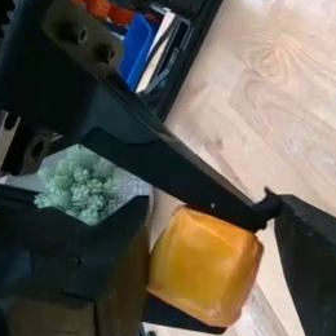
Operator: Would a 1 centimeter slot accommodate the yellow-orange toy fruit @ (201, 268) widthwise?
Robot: Nope
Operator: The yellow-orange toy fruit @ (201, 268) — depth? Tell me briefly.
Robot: Roughly 9.6 centimeters from the viewpoint.
